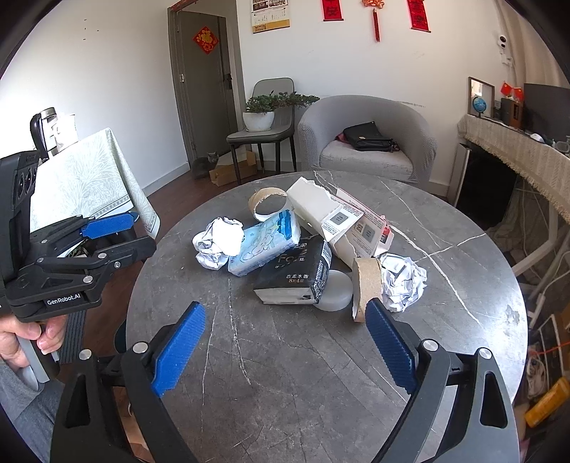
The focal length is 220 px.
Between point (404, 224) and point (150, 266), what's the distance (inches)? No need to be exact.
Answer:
13in
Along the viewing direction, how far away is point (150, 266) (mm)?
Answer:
234mm
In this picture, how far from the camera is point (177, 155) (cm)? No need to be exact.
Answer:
205cm
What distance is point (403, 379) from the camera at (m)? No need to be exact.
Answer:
0.06m
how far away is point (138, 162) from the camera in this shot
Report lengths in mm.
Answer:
1655mm
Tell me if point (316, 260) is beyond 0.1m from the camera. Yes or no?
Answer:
yes
